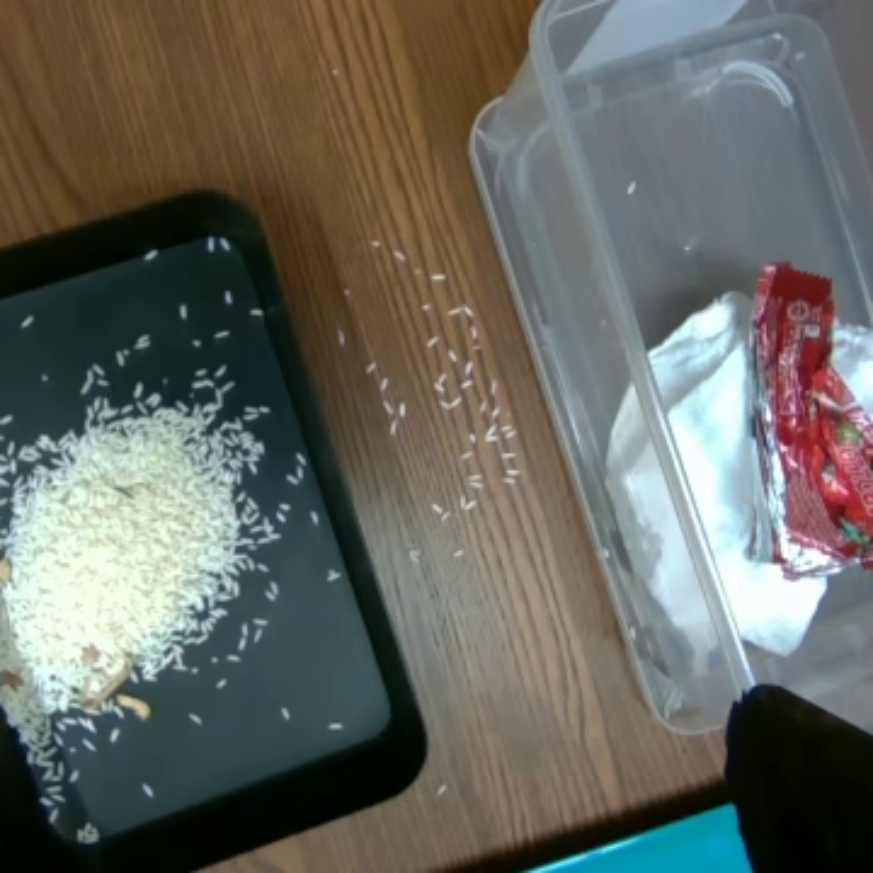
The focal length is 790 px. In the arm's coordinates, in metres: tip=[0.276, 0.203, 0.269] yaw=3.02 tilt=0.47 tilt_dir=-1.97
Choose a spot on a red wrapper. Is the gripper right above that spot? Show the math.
Red wrapper: at (842, 512)
Spot straight below the gripper: (274, 508)
Error right in the image ~ 0.237 m
Error up in the image ~ 0.003 m
Image right, in the arm's axes = (cos(yaw), sin(yaw)) = (cos(3.02), sin(3.02)) = (-0.993, 0.121)
Image up, in the arm's axes = (-sin(yaw), cos(yaw)) = (-0.121, -0.993)
Move = error right * image right + error up * image up = 0.237 * (-0.993, 0.121) + 0.003 * (-0.121, -0.993) = (-0.236, 0.026) m
Goal = tip + move = (0.276, 0.203) + (-0.236, 0.026) = (0.040, 0.229) m
Distance to move = sqrt((-0.236)**2 + 0.026**2) = 0.237 m
Lined up (within 0.02 m)? 0.237 >= 0.02, so no
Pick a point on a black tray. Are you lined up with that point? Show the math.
Black tray: at (253, 774)
Spot straight below the gripper: (274, 508)
Error right in the image ~ -0.010 m
Error up in the image ~ -0.125 m
Image right, in the arm's axes = (cos(yaw), sin(yaw)) = (cos(3.02), sin(3.02)) = (-0.993, 0.121)
Image up, in the arm's axes = (-sin(yaw), cos(yaw)) = (-0.121, -0.993)
Move = error right * image right + error up * image up = -0.010 * (-0.993, 0.121) + (-0.125) * (-0.121, -0.993) = (0.025, 0.123) m
Goal = tip + move = (0.276, 0.203) + (0.025, 0.123) = (0.301, 0.326) m
Distance to move = sqrt(0.025**2 + 0.123**2) = 0.126 m
Lined up (within 0.02 m)? 0.126 >= 0.02, so no
